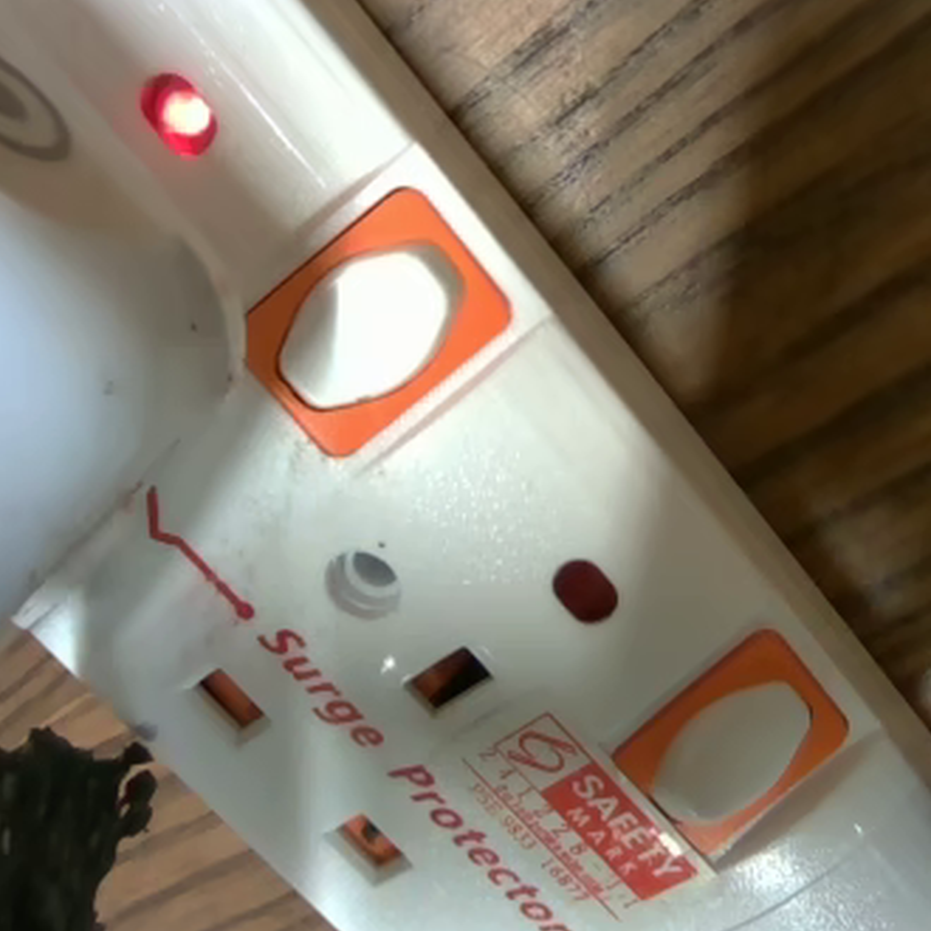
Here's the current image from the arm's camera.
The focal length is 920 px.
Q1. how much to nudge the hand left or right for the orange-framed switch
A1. Left 1.6 cm

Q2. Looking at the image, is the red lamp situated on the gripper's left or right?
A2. Left

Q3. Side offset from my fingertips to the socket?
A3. Left 0.4 cm

